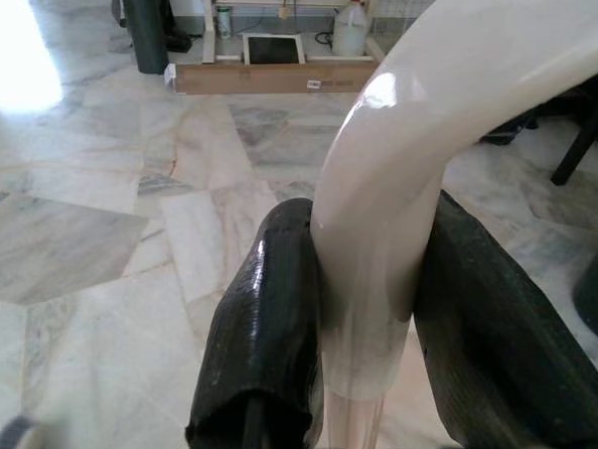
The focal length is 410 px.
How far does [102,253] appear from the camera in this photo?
0.93 m

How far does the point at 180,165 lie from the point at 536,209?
1001 mm

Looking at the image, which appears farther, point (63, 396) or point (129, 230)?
point (129, 230)

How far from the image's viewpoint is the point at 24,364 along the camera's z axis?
755 millimetres

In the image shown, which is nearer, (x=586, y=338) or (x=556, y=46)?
(x=556, y=46)

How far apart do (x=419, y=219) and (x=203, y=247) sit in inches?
36.21

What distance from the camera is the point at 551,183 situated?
1184 mm

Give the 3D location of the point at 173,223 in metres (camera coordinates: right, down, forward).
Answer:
(-0.304, -0.003, 1.000)

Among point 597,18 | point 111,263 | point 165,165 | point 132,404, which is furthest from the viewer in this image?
point 165,165

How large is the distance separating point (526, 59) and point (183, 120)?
1.34 m

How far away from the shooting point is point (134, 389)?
2.395 feet

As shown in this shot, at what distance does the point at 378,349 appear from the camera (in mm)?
91

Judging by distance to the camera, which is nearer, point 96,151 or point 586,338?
point 586,338

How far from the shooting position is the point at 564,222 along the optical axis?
107.0 cm

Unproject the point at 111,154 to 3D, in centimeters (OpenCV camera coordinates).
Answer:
(-53.9, -20.3, 117.5)

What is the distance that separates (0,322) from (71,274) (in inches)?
5.82

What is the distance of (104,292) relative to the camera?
863 mm

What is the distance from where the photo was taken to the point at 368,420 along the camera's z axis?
123 mm

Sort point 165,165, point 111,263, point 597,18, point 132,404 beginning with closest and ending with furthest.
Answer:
1. point 597,18
2. point 132,404
3. point 111,263
4. point 165,165

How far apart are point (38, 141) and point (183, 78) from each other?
0.49 m

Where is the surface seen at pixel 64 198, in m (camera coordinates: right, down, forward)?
(-0.593, -0.066, 1.041)

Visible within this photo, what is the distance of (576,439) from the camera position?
8.0 cm

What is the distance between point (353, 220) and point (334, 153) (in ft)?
0.04
